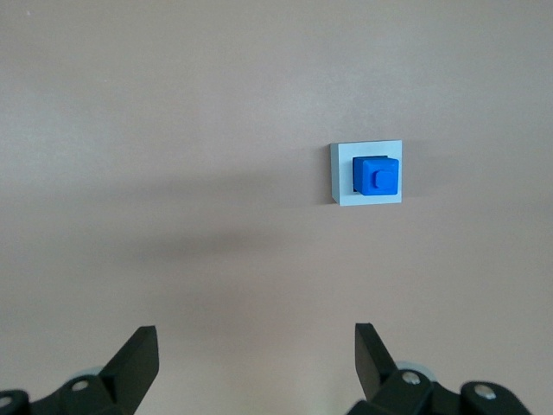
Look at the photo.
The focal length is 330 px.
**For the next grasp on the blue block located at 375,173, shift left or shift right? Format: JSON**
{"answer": "right"}

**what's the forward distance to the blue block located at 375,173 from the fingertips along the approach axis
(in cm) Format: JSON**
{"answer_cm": 27.3}

